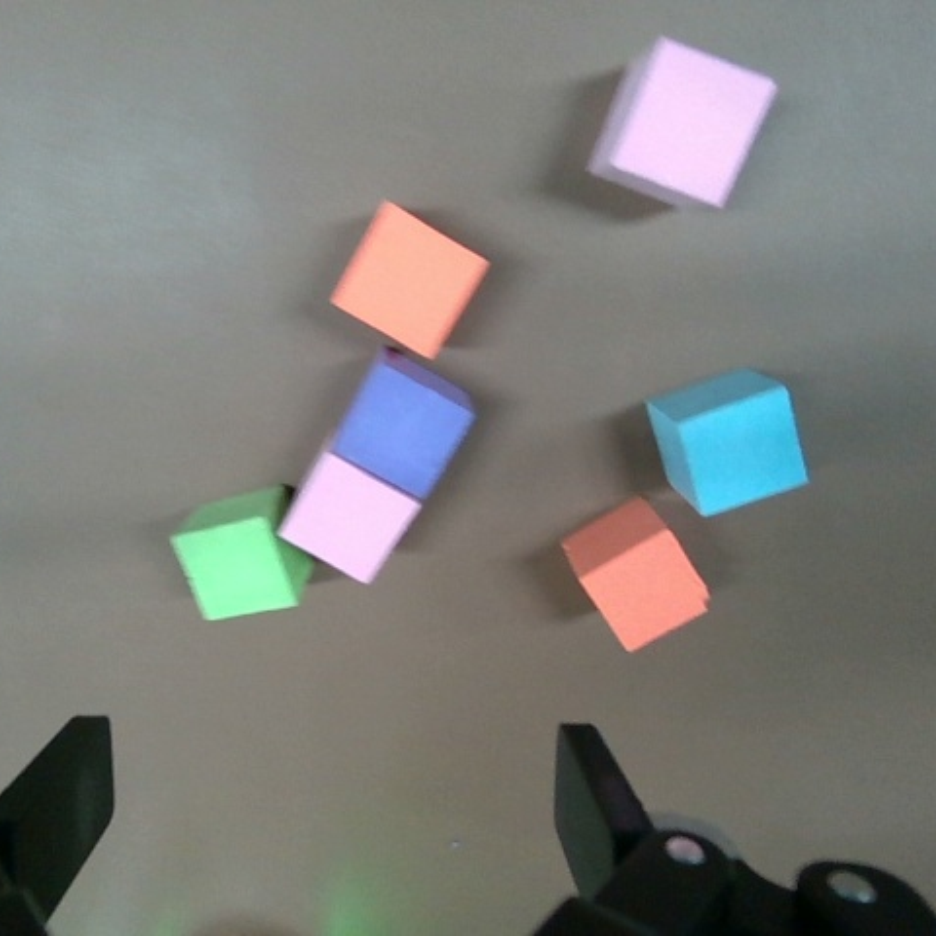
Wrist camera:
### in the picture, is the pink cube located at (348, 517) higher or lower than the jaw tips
Higher

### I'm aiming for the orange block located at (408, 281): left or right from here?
Right

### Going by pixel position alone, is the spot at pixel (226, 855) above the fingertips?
No

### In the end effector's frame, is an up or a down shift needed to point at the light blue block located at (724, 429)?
Up

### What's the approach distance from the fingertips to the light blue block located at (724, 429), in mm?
Around 256 millimetres

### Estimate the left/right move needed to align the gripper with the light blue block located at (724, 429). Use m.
Right: 0.197 metres

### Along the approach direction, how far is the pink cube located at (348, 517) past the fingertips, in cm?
Around 27.3 centimetres

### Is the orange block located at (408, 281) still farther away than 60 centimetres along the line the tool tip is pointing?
No

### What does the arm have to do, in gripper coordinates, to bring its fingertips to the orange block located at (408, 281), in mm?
Right: 23 millimetres, up: 143 millimetres and forward: 245 millimetres

